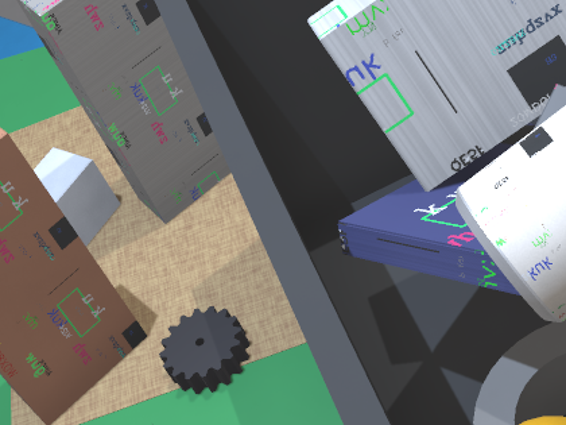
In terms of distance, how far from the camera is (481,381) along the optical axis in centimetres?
65.5

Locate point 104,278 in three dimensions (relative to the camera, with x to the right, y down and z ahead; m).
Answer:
(-0.103, 0.038, 0.712)

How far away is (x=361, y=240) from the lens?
589 millimetres

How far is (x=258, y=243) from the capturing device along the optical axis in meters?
0.78

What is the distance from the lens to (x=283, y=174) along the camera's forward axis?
736 mm

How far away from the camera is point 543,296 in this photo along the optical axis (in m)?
0.46

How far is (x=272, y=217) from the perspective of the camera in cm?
47.4

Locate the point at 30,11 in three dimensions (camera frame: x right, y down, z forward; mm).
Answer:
(-144, -114, 701)

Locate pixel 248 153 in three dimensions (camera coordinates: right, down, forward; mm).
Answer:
(-14, -24, 502)

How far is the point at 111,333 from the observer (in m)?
0.73

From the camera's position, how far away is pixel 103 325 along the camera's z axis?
727mm

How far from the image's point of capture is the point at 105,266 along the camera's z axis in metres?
0.81
